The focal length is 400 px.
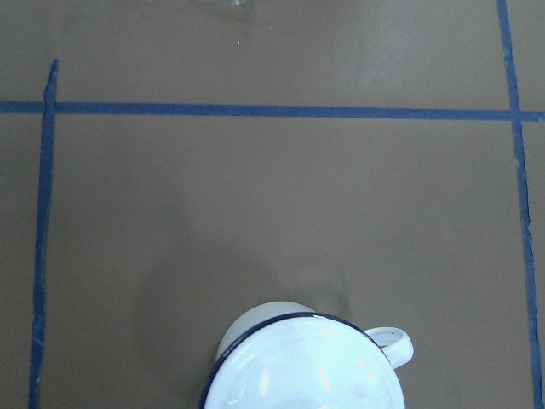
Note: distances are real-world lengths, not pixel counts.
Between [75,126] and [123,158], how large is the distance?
45 millimetres

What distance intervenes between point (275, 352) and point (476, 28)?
13.26 inches

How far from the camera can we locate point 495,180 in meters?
0.34

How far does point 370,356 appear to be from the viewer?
212 millimetres

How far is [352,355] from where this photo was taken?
21.1 centimetres

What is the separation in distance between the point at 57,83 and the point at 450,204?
1.104 ft

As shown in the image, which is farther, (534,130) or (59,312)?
(534,130)

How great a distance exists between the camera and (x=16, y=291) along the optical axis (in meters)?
0.29

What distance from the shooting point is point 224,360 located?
20.6 centimetres

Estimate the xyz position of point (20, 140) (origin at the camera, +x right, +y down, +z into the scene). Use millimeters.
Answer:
(-194, -51, 303)

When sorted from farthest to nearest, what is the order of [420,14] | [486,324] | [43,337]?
[420,14], [486,324], [43,337]

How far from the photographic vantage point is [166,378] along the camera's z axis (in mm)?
298

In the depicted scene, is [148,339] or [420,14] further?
[420,14]

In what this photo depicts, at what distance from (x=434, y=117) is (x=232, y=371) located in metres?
0.27

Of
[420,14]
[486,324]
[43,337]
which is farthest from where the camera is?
[420,14]

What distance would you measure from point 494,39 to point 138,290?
378mm

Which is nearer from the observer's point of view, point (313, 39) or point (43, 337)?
point (43, 337)

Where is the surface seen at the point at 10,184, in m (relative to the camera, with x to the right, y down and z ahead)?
(-0.199, -0.016, 0.299)

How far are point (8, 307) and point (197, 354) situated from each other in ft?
0.47

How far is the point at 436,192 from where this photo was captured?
338 mm

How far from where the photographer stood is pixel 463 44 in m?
0.35

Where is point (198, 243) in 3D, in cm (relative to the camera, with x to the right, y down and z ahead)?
(-5.8, 2.9, 31.1)

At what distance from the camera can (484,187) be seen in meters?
0.34
